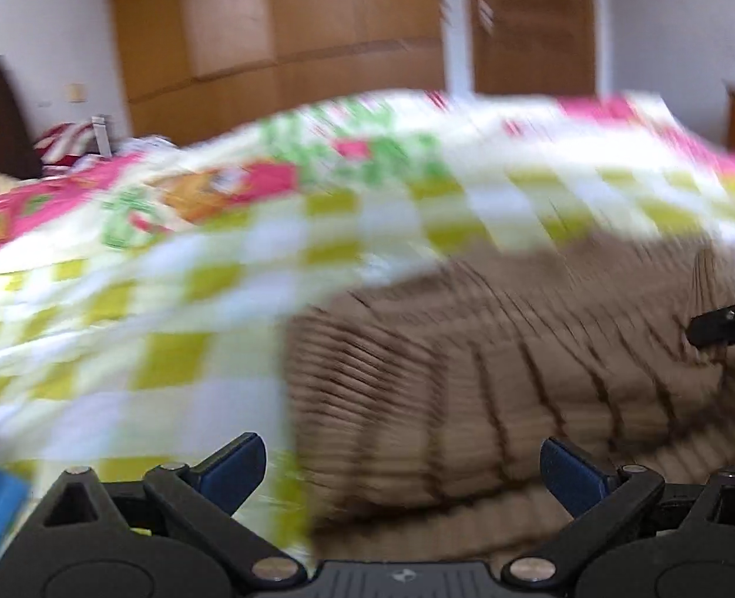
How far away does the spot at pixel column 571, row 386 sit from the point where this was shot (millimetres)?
That's 206 millimetres.
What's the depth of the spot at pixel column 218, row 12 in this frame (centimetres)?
The spot at pixel column 218, row 12 sits about 168.4 centimetres away.
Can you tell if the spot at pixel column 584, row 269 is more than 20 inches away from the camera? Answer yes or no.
No.
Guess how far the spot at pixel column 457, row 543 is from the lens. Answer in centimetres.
It's about 14.5 centimetres away.
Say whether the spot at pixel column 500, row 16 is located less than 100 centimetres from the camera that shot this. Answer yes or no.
No.
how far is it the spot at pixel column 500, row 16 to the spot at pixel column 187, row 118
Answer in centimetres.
Estimated: 191.1 centimetres.
